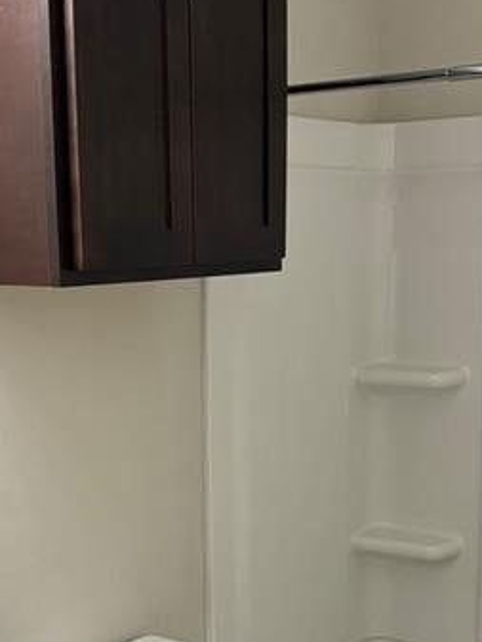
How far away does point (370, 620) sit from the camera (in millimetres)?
3025

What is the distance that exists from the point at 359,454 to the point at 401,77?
1.05 m

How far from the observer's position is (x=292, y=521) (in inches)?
106

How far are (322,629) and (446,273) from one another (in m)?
0.97

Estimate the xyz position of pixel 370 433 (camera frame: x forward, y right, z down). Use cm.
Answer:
(299, 35, 30)

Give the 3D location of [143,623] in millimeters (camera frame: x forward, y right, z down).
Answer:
(2285, -204, 636)

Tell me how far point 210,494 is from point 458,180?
1029 millimetres

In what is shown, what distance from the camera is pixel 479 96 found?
291cm

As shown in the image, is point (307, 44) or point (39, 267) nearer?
point (39, 267)

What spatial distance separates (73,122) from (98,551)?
902mm

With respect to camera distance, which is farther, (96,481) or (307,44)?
(307,44)

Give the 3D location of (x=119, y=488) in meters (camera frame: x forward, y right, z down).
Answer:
(2.19, -0.24, 0.33)

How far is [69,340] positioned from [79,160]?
1.66 feet

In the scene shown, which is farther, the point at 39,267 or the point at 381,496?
the point at 381,496

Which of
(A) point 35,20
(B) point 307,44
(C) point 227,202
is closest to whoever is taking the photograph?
(A) point 35,20

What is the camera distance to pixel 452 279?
2.87m

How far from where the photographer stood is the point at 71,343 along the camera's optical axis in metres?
2.06

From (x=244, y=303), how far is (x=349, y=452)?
0.64 m

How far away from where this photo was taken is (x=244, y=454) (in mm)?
2492

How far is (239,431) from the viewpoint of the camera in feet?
8.12

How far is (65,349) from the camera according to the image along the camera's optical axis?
2.05m

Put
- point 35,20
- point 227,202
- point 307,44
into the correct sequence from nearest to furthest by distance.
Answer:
1. point 35,20
2. point 227,202
3. point 307,44

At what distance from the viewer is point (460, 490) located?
2893 mm
